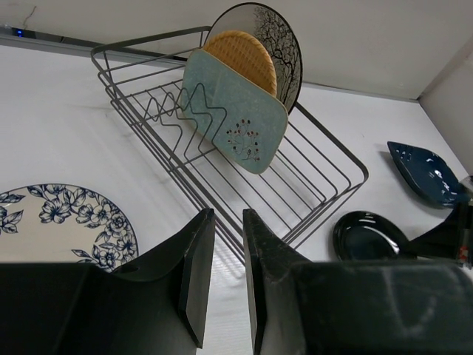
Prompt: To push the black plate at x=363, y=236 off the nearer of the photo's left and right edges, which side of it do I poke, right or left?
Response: left

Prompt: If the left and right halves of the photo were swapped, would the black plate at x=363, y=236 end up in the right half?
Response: no

